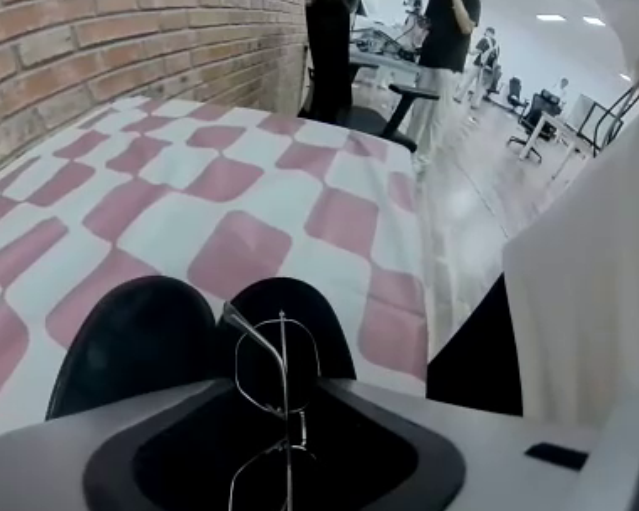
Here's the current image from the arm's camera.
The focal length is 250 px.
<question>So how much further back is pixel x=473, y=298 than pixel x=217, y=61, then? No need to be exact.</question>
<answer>59cm</answer>
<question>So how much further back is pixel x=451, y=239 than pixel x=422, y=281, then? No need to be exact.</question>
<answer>131cm</answer>
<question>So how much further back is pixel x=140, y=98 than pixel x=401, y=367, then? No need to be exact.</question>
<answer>23cm</answer>
